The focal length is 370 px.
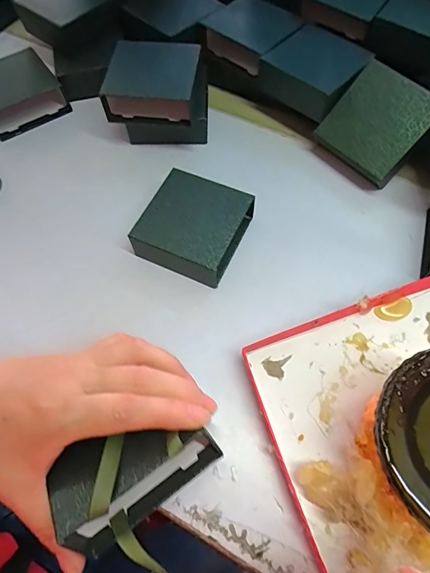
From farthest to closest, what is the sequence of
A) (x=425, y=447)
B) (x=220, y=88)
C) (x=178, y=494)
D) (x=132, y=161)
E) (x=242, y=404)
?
1. (x=220, y=88)
2. (x=132, y=161)
3. (x=242, y=404)
4. (x=178, y=494)
5. (x=425, y=447)

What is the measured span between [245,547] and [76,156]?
41.7 cm

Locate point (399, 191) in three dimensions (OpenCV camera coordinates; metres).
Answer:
(0.201, -0.104, 0.406)

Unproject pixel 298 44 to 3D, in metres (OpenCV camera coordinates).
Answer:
(0.093, -0.270, 0.413)

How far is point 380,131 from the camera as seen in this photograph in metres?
0.375

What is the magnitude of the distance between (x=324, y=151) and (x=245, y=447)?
1.096 feet

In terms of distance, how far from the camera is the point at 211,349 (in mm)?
338

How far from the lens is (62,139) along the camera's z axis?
44.5 cm

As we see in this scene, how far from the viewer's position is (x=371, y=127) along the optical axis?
379 mm

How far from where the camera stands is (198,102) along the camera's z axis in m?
0.399

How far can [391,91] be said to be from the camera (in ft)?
1.210

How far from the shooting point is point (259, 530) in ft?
0.890

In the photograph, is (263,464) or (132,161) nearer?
(263,464)

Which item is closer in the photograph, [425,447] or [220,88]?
[425,447]

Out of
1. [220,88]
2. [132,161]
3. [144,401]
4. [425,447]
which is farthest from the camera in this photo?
[220,88]

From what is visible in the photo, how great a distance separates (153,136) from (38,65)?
0.723 feet

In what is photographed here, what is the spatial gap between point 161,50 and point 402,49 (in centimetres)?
25.8

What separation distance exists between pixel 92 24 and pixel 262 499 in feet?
1.692

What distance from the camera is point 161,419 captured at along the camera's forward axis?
20.5 centimetres

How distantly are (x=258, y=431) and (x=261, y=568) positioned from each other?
9.0cm

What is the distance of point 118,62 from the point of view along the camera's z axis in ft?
1.277

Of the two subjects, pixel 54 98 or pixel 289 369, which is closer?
pixel 289 369

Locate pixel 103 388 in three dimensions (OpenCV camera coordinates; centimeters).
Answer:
(-6.4, 5.9, 21.3)
